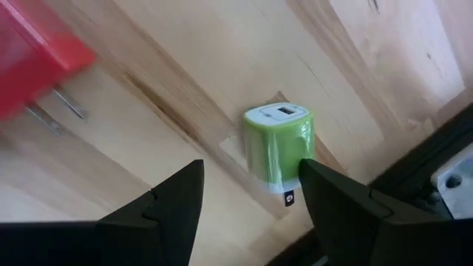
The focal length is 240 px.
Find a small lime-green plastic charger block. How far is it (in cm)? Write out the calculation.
Pixel: (279, 151)
Edges: (246, 157), (315, 151)
Size in pixels = √((315 - 246)² + (157 - 151)²) = 69 px
Physical size ≈ 3.4 cm
Distance = focal length × physical size / size in pixels = 240 × 3.4 / 69 = 11.8 cm
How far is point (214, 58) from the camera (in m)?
0.114
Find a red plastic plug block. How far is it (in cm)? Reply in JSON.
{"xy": [37, 66], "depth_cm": 7.7}
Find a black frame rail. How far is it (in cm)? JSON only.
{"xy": [433, 159], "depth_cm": 14.6}
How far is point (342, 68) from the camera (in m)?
0.127
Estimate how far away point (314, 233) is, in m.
0.170
